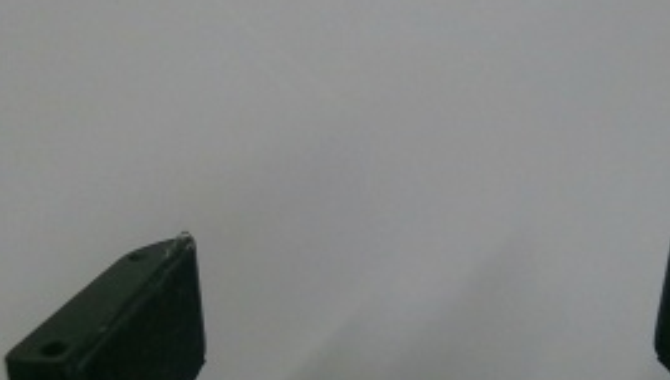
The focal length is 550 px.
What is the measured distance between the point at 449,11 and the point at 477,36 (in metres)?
0.018

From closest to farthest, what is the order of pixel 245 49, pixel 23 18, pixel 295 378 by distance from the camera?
pixel 295 378 < pixel 245 49 < pixel 23 18

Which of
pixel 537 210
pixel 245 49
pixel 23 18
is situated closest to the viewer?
pixel 537 210

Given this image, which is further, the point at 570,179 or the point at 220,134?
the point at 220,134

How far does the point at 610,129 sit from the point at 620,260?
0.158ft

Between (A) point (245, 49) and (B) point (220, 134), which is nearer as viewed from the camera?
(B) point (220, 134)

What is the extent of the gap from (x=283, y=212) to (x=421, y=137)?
0.167ft

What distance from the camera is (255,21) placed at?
22.0 cm

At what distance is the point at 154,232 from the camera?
16.5 centimetres

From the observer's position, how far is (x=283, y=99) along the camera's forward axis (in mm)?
193

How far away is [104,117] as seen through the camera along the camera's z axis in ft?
0.645

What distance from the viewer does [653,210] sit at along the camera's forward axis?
151 millimetres

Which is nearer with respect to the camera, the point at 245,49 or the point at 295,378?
the point at 295,378

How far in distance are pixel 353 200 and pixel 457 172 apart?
3.3cm

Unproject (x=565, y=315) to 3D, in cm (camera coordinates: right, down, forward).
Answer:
(6.0, 3.3, 13.5)

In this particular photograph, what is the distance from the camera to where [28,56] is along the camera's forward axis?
0.723 ft

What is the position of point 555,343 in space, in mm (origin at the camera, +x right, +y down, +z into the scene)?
(56, 39, 132)

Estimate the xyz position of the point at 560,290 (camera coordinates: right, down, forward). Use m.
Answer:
(0.060, 0.027, 0.140)

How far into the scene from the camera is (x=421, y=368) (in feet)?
0.432

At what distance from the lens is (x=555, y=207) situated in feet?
0.509

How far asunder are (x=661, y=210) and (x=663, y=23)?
8.5 centimetres

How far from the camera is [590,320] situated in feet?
0.440

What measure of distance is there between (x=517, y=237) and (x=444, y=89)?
0.062m
